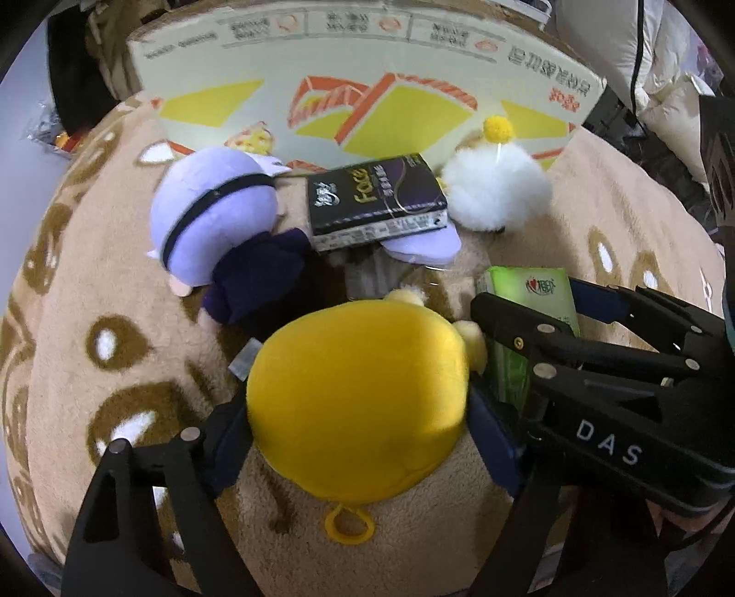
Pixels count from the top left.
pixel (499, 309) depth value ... 11 centimetres
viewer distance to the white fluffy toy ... 11 centimetres
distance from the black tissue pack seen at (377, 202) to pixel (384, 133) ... 4 centimetres
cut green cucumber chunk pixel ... no cut green cucumber chunk in view
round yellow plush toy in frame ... yes
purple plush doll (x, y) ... (215, 229)
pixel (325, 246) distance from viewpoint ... 13 centimetres
